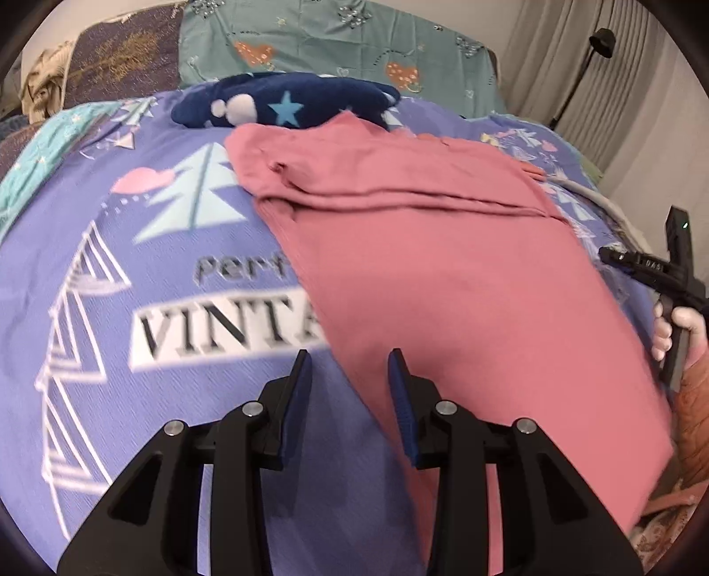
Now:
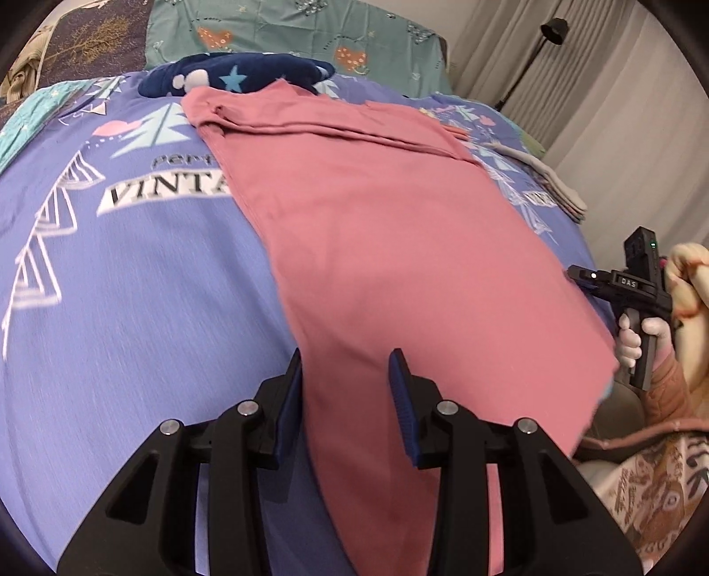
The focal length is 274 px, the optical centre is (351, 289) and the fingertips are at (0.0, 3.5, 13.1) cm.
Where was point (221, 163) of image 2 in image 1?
[302, 277]
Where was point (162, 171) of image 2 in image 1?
[214, 293]
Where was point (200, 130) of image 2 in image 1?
[259, 207]
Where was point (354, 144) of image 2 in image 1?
[456, 218]
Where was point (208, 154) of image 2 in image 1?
[278, 254]
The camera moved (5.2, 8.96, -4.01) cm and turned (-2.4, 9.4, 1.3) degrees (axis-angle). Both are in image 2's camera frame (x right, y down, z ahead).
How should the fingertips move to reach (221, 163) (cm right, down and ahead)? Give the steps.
In image 1: (302, 277)
Lens distortion: too large to triangulate
Estimated depth ≈ 18.5 cm
Right of the camera ≈ -10.4 cm
Down from the camera ≈ -10.1 cm
From the fingertips = (right, down, depth) − fingertips = (-10.4, -10.1, 18.5) − (0.0, 3.5, 13.1) = (-10.4, -13.6, 5.4) cm
Would the fingertips close on that exact spot? no
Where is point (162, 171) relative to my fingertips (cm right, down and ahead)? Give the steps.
In image 1: (214, 293)
Lens distortion: too large to triangulate
Estimated depth ≈ 16.2 cm
Right of the camera ≈ -14.7 cm
Down from the camera ≈ -9.2 cm
From the fingertips = (right, down, depth) − fingertips = (-14.7, -9.2, 16.2) − (0.0, 3.5, 13.1) = (-14.7, -12.7, 3.1) cm
Would the fingertips close on that exact spot? no
